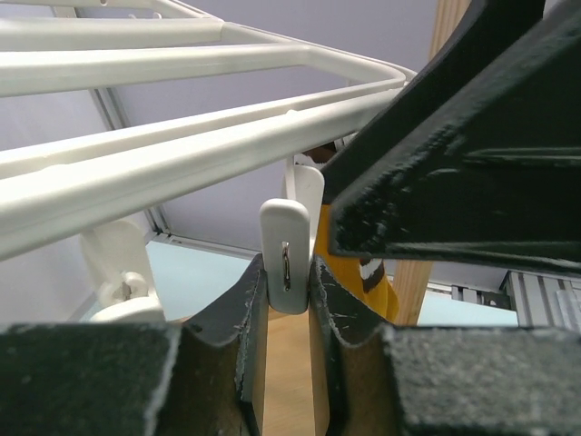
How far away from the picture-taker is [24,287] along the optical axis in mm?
541

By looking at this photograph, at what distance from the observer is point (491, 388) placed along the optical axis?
3.1 cm

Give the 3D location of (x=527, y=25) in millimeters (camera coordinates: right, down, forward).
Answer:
(80, -67, 120)

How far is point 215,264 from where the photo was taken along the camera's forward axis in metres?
0.69

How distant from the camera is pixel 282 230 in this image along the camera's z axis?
4.35 inches

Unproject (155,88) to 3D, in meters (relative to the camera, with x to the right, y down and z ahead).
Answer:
(-0.240, -0.230, 0.612)

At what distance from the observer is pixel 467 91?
0.264 ft

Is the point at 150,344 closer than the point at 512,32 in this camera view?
Yes

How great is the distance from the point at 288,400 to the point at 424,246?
0.46 metres

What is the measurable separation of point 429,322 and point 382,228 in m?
0.53

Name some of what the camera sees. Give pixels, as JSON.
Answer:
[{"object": "mustard-yellow sock", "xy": [368, 273]}]

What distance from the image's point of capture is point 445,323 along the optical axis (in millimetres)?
550

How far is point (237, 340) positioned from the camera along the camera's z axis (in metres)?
0.07

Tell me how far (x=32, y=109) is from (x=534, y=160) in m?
0.65

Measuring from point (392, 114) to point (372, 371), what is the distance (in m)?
0.11

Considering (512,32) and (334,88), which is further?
(334,88)

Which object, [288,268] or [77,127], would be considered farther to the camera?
[77,127]

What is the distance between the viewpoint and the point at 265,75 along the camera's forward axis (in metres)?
0.53
